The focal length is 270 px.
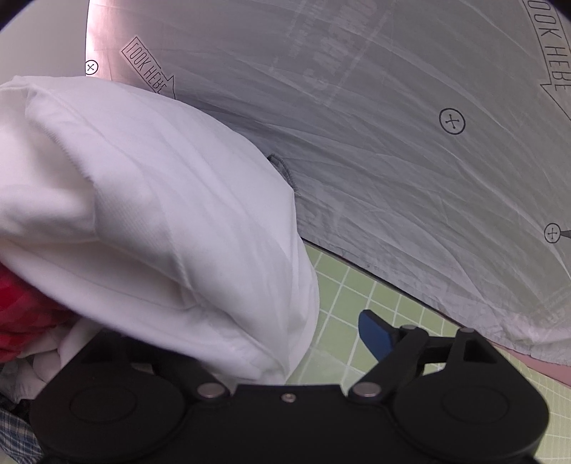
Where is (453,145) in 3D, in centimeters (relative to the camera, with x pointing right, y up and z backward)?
(16.9, 10.6, -22.4)

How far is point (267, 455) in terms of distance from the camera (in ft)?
0.12

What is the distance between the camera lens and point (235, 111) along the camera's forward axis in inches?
12.08

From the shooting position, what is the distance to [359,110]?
248 millimetres

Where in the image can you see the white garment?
[161,214]

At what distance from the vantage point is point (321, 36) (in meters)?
0.20

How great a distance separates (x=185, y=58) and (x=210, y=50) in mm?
45

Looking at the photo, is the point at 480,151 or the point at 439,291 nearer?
the point at 480,151

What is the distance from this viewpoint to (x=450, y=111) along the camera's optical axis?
20.3 cm

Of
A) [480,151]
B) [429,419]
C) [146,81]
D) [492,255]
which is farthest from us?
[146,81]

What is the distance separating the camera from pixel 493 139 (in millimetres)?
196

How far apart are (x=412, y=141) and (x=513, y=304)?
0.889 feet

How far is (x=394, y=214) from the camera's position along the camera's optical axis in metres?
0.30

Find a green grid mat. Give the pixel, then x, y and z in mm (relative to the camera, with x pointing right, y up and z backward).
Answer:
[357,296], at (78, -57, -300)

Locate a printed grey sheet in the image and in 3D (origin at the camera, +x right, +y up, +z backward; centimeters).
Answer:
(393, 143), at (11.0, 11.2, -25.5)

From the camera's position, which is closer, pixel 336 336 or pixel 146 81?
pixel 336 336

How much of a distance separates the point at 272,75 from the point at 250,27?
0.07 m

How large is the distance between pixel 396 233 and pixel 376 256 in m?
0.04

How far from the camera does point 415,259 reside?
0.31 meters

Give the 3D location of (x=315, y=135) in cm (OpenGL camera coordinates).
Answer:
(2.9, 13.0, -28.9)

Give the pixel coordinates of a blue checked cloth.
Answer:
[14, 435]
